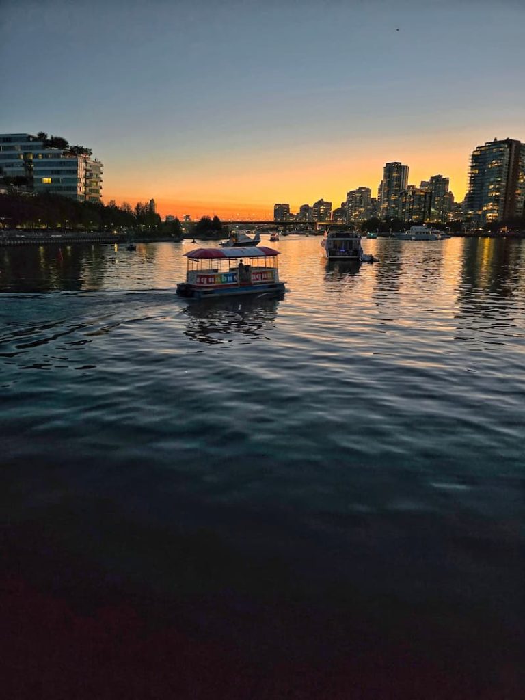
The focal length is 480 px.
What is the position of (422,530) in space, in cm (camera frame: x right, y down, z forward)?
(295, 333, 884)

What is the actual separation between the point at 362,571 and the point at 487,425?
8.11 meters

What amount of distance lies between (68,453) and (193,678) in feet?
24.6

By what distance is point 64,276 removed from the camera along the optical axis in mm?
58719

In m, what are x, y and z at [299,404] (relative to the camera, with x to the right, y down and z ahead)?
(1.20, 1.78, 15.73)

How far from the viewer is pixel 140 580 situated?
739 cm

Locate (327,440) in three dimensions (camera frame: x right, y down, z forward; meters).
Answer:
(1.74, 2.42, 12.83)

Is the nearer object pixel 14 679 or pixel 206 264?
pixel 14 679

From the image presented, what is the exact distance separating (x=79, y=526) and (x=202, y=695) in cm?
433

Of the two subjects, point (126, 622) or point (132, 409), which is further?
point (132, 409)

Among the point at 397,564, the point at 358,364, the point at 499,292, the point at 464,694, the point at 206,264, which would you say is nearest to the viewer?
the point at 464,694

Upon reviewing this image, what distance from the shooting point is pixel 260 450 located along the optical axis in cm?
1219

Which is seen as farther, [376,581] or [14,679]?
[376,581]

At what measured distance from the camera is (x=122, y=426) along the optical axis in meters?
13.8

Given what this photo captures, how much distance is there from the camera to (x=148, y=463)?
37.4 feet

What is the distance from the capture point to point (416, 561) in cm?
796

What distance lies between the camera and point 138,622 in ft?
21.5

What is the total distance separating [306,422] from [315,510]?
4.77 m

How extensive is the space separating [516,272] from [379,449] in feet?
221

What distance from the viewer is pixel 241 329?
92.9 ft

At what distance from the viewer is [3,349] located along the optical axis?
23594 millimetres

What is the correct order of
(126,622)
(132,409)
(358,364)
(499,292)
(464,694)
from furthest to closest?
1. (499,292)
2. (358,364)
3. (132,409)
4. (126,622)
5. (464,694)

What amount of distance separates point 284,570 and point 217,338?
19.0m
